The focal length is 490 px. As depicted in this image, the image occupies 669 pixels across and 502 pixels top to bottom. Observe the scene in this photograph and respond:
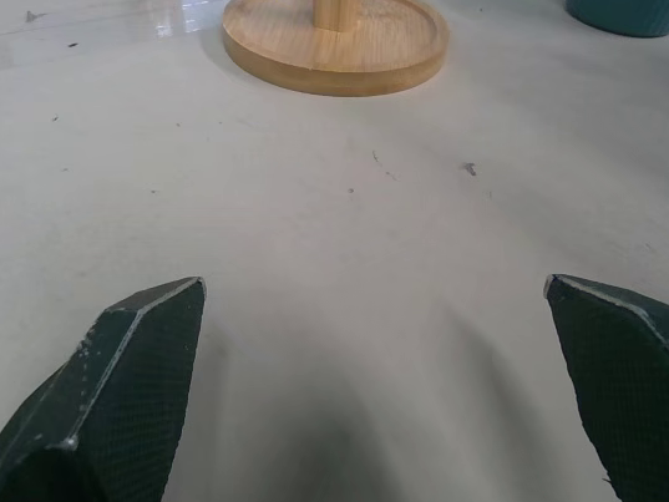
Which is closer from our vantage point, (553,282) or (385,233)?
(553,282)

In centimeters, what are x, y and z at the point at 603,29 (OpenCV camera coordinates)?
(17.5, -14.4, 32.0)

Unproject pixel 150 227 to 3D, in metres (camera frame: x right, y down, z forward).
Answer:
(-0.062, -0.008, 0.164)

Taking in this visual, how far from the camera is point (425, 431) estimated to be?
0.394 feet

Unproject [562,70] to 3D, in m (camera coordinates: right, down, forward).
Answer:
(0.127, -0.100, 0.274)

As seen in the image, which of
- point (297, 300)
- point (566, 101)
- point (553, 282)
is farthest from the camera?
point (566, 101)

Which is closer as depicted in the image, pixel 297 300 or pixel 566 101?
pixel 297 300

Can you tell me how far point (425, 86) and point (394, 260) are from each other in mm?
128

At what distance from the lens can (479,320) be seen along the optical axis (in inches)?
5.73

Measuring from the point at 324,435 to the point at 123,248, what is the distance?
8.8 centimetres

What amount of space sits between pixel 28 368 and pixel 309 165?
0.386 feet

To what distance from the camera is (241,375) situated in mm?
127

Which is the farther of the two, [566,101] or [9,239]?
[566,101]

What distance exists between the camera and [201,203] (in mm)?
174

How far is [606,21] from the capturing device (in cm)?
31.5

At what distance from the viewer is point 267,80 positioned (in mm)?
240

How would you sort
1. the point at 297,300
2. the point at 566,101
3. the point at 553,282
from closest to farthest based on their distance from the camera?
1. the point at 553,282
2. the point at 297,300
3. the point at 566,101

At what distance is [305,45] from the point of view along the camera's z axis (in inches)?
9.85

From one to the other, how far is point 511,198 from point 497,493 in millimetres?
111

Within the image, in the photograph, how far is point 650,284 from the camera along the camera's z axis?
0.160 metres

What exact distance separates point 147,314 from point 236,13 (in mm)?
246

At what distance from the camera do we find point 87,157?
0.614ft

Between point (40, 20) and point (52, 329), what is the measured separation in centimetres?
21.8
